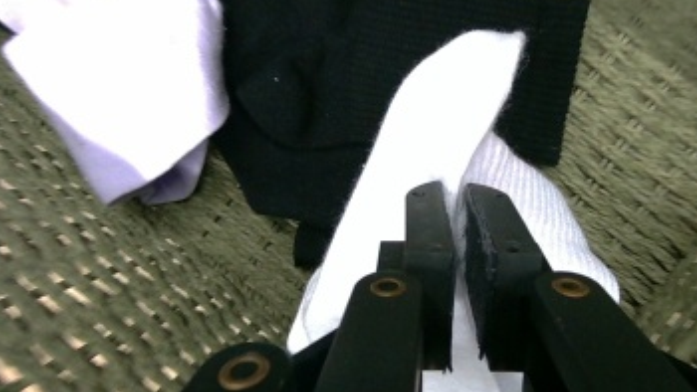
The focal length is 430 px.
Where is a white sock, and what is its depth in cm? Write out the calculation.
Location: (116, 60)
Edge pixels: (61, 138), (219, 41)
Size in the image = sqrt((219 - 61)^2 + (138 - 41)^2) = 185 px
Real size: about 8.0 cm
Distance = focal length * real size / size in the image = 430 * 8.0 / 185 = 18.6 cm
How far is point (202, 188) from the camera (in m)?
0.214
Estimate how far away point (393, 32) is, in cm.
18.7
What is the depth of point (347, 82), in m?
0.191
